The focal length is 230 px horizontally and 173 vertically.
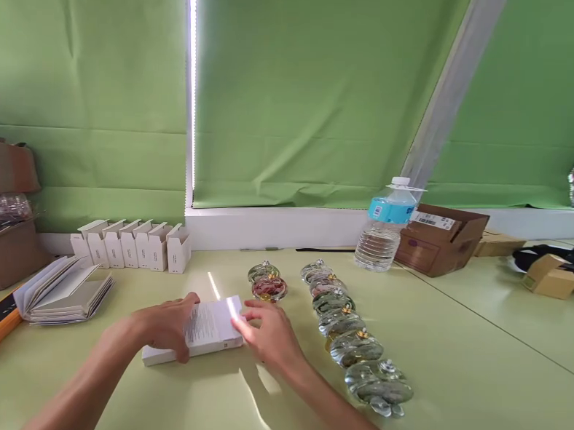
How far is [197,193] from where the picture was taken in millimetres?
651

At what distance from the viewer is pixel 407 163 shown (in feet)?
2.65

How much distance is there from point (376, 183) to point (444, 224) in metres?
0.28

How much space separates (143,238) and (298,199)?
0.49 meters

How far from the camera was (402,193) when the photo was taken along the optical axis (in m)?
0.58

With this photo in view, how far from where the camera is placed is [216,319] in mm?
369

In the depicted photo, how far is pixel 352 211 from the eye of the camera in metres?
0.77

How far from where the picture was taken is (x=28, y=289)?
0.31 metres

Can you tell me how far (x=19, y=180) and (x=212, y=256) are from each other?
0.52 metres

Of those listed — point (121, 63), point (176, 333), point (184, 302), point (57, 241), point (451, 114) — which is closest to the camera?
point (176, 333)

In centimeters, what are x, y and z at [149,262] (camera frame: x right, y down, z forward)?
(-33.3, 15.3, 50.8)

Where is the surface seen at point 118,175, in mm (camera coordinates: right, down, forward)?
(-425, -131, 491)

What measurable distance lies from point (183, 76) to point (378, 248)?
0.71 m

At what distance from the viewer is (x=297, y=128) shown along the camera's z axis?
26.08 inches

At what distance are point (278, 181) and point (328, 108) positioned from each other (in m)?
0.31

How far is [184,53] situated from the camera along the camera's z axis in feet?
1.35

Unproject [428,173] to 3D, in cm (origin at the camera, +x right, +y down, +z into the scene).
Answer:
(43.7, -18.4, 84.1)

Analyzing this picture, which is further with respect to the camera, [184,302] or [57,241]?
[57,241]

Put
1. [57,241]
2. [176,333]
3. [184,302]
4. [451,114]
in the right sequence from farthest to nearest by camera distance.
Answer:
[451,114]
[57,241]
[184,302]
[176,333]

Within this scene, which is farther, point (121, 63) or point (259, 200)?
point (259, 200)

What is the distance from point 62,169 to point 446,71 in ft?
3.46

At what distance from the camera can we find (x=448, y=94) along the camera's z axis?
2.292 feet

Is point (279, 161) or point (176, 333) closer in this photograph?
point (176, 333)
